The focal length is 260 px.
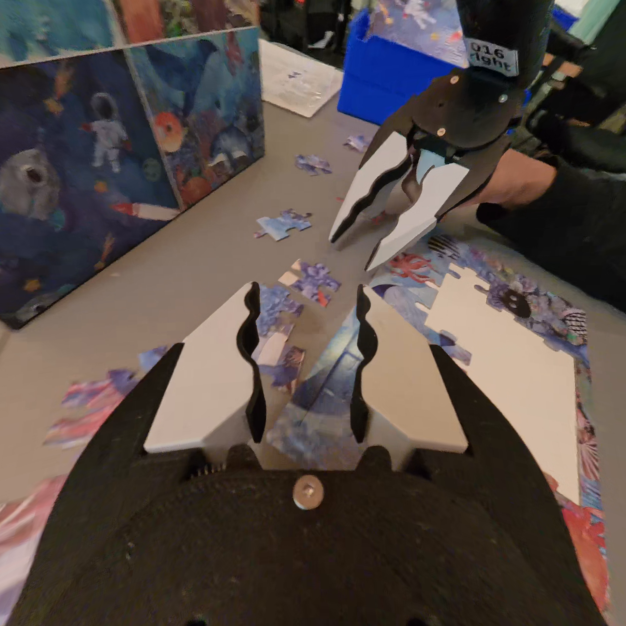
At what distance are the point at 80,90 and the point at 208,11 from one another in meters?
0.125

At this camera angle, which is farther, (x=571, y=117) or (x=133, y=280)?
(x=571, y=117)

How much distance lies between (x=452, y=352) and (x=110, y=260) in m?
0.284

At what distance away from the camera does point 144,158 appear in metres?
0.195

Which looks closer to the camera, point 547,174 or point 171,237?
point 171,237

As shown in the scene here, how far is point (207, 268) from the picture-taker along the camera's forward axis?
0.720 feet

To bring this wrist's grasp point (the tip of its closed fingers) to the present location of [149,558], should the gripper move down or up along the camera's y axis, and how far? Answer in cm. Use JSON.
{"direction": "down", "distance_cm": 5.4}

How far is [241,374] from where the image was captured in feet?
0.264

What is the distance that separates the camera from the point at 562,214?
276mm

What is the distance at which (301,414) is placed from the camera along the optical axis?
0.562ft

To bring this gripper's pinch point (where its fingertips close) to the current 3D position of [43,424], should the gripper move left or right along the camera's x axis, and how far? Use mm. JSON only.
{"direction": "left", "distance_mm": 144}

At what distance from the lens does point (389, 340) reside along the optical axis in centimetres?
9.4

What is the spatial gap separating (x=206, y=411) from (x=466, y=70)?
28.6 centimetres

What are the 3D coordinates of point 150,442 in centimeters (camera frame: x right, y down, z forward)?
(-3.9, 3.1, 6.2)

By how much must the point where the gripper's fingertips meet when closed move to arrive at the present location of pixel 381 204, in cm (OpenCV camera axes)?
(7.0, -9.6, 11.5)

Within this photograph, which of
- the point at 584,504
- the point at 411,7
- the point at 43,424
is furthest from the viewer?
the point at 411,7

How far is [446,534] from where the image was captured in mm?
45

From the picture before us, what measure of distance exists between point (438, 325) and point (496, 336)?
0.191 feet

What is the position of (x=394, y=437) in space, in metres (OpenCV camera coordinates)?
(0.020, 0.031, 0.065)

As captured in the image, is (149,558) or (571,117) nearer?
(149,558)

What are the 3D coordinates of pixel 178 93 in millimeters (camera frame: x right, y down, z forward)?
(-103, -168, 201)

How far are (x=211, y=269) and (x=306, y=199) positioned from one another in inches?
5.78

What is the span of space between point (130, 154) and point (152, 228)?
56 mm

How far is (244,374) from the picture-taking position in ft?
0.264

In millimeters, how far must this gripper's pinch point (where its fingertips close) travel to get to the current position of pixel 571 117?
2335

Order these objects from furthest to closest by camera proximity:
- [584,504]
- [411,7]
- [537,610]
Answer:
[411,7]
[584,504]
[537,610]

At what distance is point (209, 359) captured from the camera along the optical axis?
8.6 cm
